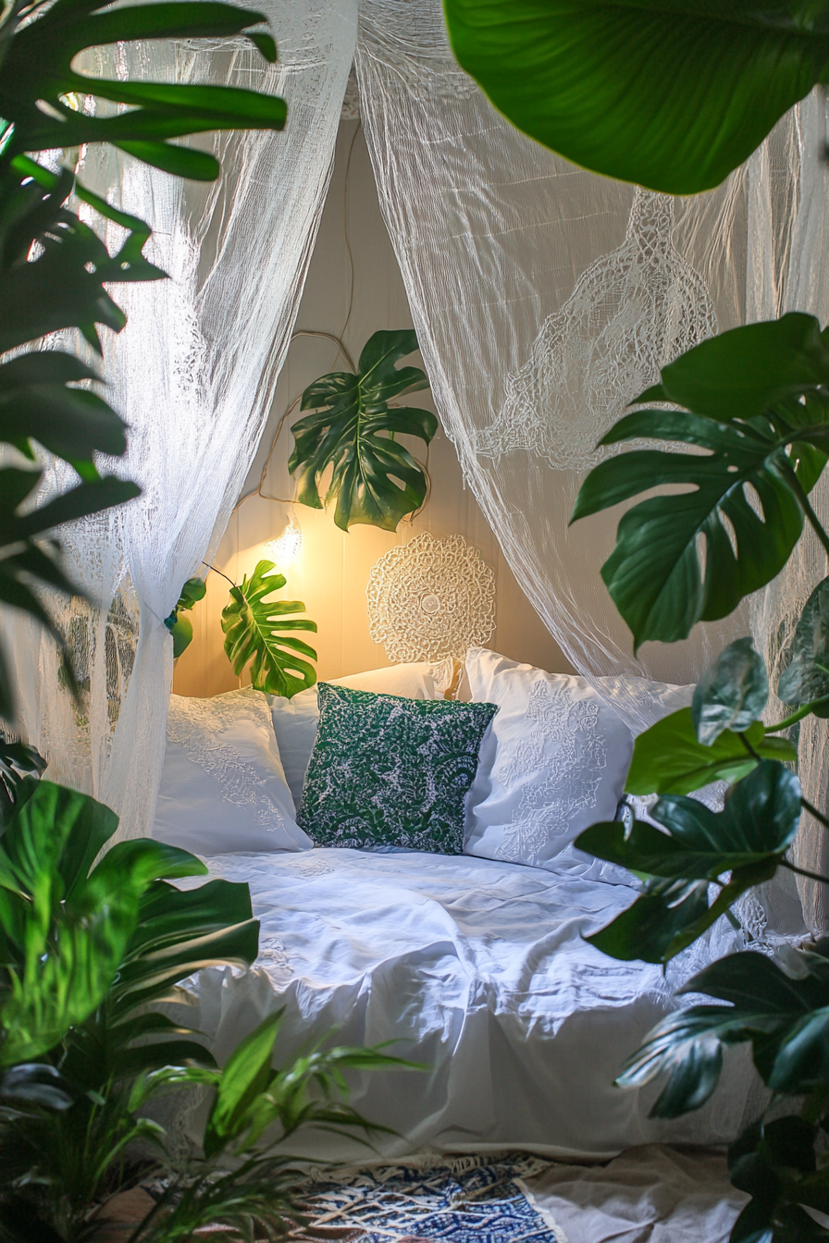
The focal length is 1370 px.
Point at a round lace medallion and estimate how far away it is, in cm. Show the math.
Position in the image: (430, 599)
Edges: (369, 631), (491, 570)
Apparent span = sqrt((491 - 369)^2 + (631 - 570)^2) = 136 px
Physical span: about 39.3 cm
Depth = focal length * physical span / apparent span = 1370 * 39.3 / 136 = 395.9 cm
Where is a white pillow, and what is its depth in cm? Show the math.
Position in the image: (543, 765)
Edges: (531, 665), (550, 867)
Apparent span = sqrt((550 - 531)^2 + (867 - 665)^2) = 203 px
Physical span: about 47.9 cm
Depth = focal length * physical span / apparent span = 1370 * 47.9 / 203 = 323.3 cm
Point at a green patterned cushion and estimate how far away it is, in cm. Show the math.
Position in the image: (391, 769)
Edges: (303, 799), (493, 715)
Apparent span = sqrt((493 - 303)^2 + (799 - 715)^2) = 208 px
Physical span: about 51.6 cm
Depth = focal length * physical span / apparent span = 1370 * 51.6 / 208 = 339.9 cm
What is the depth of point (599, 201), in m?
2.645
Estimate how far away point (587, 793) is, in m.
3.171
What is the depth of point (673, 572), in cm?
186.7
